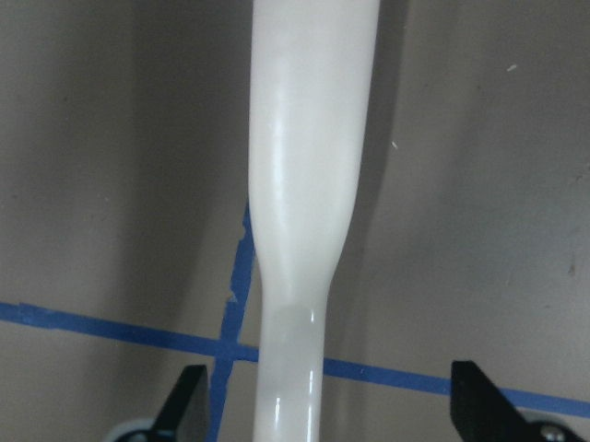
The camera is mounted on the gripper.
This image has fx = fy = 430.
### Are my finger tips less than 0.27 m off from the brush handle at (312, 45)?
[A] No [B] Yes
[B] Yes

